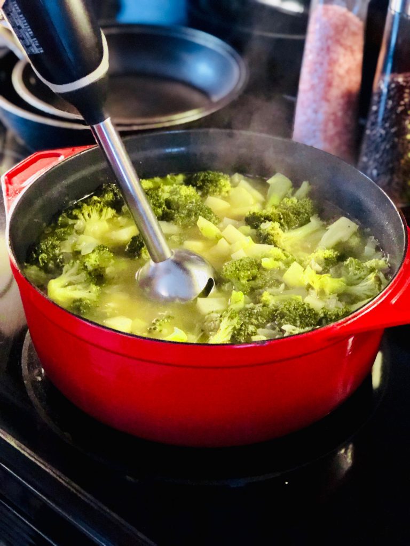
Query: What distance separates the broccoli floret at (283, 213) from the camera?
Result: About 26.1 in.
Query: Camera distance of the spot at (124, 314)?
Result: About 23.3 in.
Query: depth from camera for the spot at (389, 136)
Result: About 29.8 in.
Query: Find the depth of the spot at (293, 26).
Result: About 35.6 in.
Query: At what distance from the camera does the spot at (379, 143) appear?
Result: About 30.2 in.
